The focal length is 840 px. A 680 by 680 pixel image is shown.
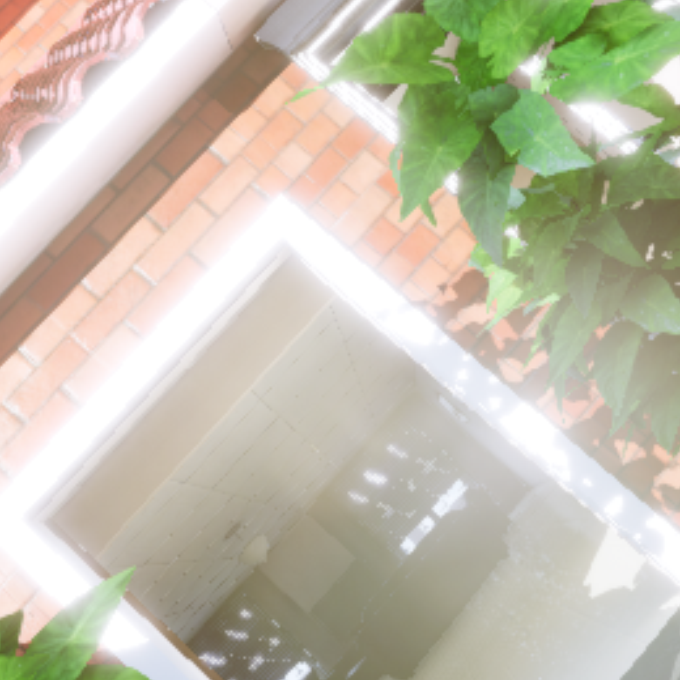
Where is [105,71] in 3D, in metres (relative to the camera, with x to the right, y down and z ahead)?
(-1.08, -1.23, 4.21)

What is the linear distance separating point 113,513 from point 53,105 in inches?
103

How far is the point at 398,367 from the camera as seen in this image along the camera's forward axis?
40.5ft

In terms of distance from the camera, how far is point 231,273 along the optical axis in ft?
11.2

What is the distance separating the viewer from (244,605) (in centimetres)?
1475

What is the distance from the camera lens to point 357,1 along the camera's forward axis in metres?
3.68

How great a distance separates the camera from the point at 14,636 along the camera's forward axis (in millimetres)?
1983

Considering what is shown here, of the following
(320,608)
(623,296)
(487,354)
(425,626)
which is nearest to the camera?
(623,296)

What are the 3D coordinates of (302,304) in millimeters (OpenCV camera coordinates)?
(-229, -202, 5612)

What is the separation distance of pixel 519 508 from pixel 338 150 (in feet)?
36.7

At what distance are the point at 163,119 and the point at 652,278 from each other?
2.21m

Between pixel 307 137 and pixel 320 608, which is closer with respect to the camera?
pixel 307 137

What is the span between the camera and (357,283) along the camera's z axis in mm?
3365

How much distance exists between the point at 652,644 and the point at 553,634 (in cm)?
161

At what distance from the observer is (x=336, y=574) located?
1463 centimetres

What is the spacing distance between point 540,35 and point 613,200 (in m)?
0.48

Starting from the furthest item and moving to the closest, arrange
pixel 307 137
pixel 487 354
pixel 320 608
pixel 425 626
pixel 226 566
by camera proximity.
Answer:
pixel 320 608 > pixel 226 566 > pixel 425 626 > pixel 307 137 > pixel 487 354

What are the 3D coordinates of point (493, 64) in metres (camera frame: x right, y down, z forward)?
(0.39, -0.67, 2.14)

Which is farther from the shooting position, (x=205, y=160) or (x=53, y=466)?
(x=205, y=160)

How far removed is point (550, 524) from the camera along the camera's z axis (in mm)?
8351

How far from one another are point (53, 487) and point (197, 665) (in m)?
0.90

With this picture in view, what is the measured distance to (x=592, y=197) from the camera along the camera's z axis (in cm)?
236

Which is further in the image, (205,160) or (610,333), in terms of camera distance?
(205,160)
